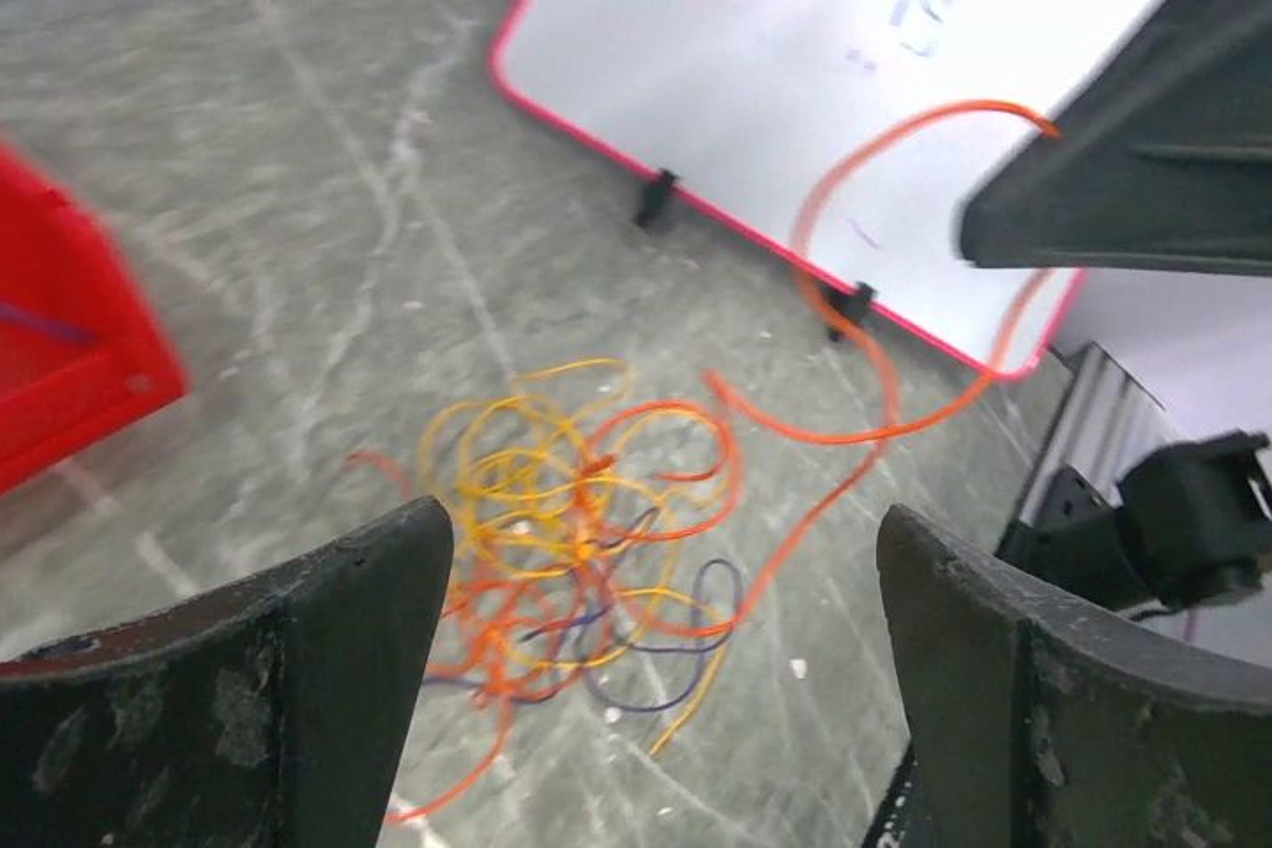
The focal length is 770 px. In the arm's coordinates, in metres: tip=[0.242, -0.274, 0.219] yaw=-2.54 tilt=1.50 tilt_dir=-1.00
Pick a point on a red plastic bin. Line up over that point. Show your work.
Red plastic bin: at (15, 290)
Where the gripper would land: (446, 738)
Gap right in the image ≈ -0.201 m
Gap up in the image ≈ 0.143 m
Image right, in the arm's axes = (cos(yaw), sin(yaw)) = (cos(-2.54), sin(-2.54)) = (-0.824, -0.566)
Image up, in the arm's axes = (-sin(yaw), cos(yaw)) = (0.566, -0.824)
Move = gap right · image right + gap up · image up = -0.201 · (-0.824, -0.566) + 0.143 · (0.566, -0.824) = (0.247, -0.004) m
New position = tip + move = (0.242, -0.274) + (0.247, -0.004) = (0.489, -0.278) m
Length of the move = √(0.247² + (-0.004)²) = 0.247 m
Lined up before the move (within 0.02 m)? 0.247 ≥ 0.02, so no
